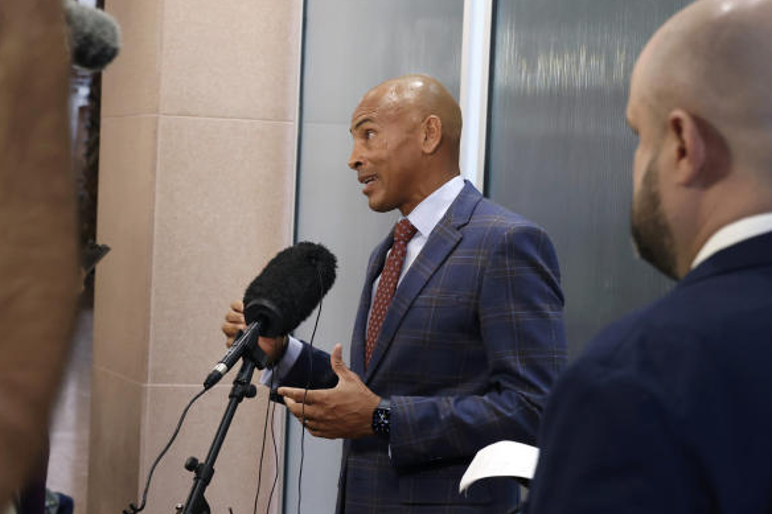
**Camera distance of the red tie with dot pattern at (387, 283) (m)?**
Looks like 3.576 metres.

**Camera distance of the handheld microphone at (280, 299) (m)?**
Looks like 3.267 metres.

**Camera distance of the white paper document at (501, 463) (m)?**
Looks like 2.941 metres.

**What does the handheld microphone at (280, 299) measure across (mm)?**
The handheld microphone at (280, 299): about 98 millimetres.

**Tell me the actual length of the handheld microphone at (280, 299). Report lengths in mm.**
I'd say 290 millimetres.

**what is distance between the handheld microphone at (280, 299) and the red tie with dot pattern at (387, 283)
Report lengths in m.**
Best guess: 0.356 metres.

